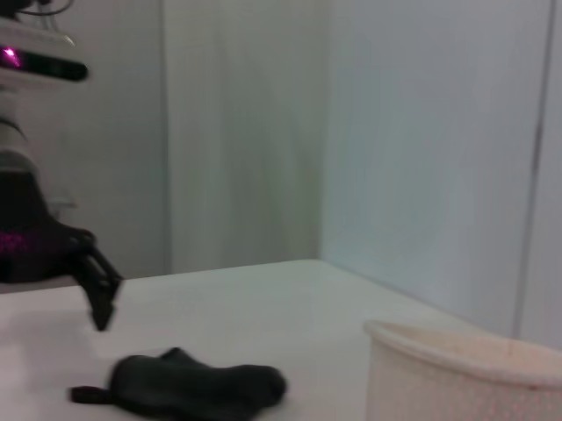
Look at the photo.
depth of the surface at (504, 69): 57.1 cm
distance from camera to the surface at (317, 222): 90.9 cm
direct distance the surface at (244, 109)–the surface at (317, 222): 30.4 cm
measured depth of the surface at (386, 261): 74.9 cm
